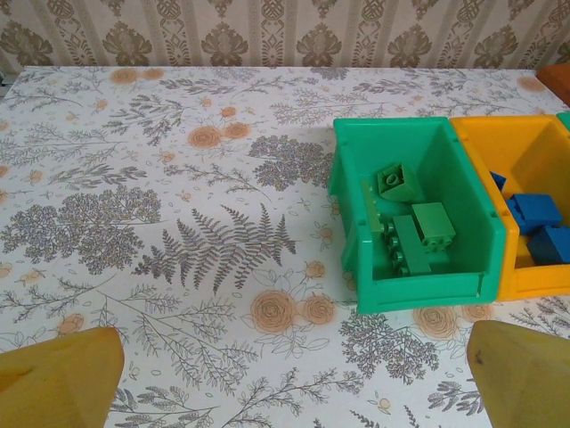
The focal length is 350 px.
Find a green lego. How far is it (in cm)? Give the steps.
Pixel: (436, 227)
Opposite edges: (429, 204), (442, 250)
Span in the image = sqrt((442 - 429)^2 + (250 - 204)^2) = 48 px
Actual span ≈ 4.7 cm
Distance = focal length * actual span / span in the image = 350 * 4.7 / 48 = 34.3 cm
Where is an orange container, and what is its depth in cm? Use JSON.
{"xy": [525, 149], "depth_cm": 39.1}
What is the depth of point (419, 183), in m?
0.398
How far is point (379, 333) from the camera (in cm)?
30.5
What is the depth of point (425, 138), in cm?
36.4
